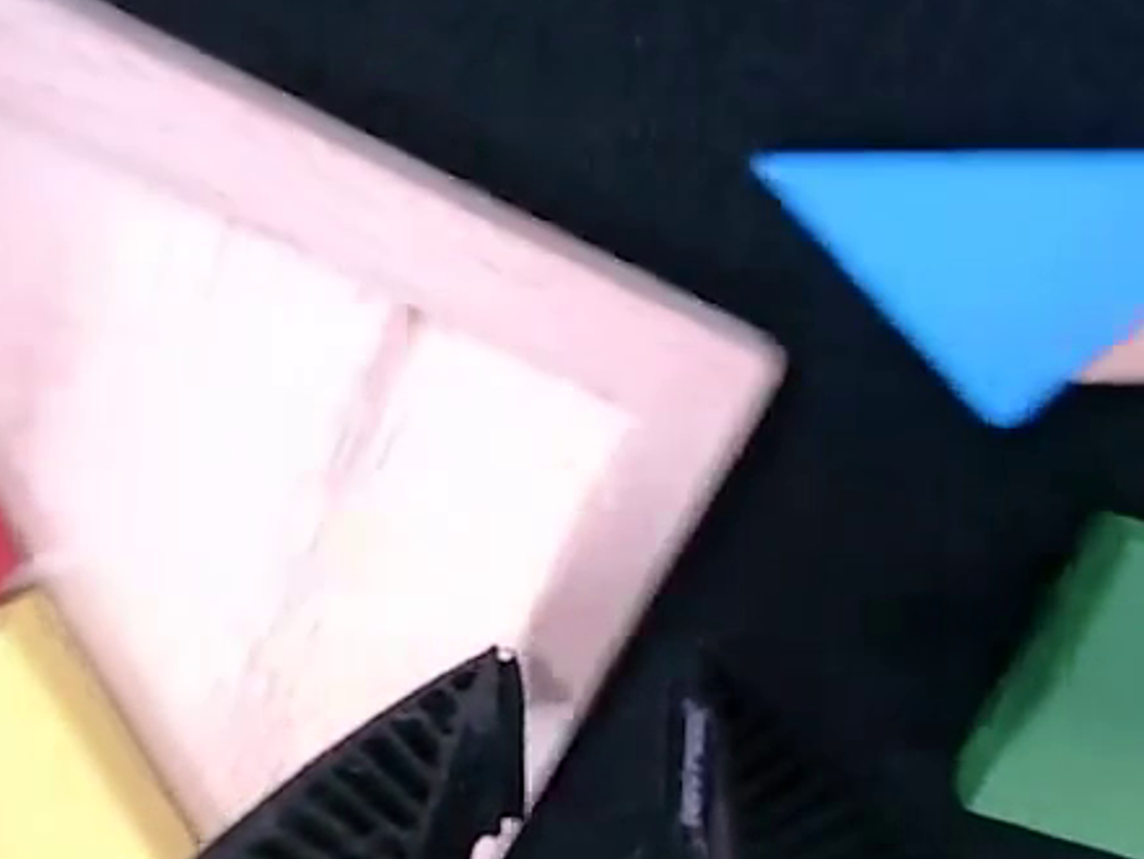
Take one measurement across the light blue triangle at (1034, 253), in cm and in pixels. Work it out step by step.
Physical size ≈ 2.3 cm
Endpoints: (1034, 152), (1036, 409)
Size in pixels = √((1036 - 1034)² + (409 - 152)²) = 257 px
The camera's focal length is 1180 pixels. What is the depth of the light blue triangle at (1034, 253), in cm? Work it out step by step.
Distance from the camera = focal length · physical size / size in pixels = 1180 · 2.3 / 257 = 10.6 cm
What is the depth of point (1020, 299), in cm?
10.9
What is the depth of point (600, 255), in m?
0.112
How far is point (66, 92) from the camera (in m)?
0.107
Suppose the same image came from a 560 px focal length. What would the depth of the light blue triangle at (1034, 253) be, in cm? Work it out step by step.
Distance from the camera = focal length · physical size / size in pixels = 560 · 2.3 / 257 = 5.0 cm
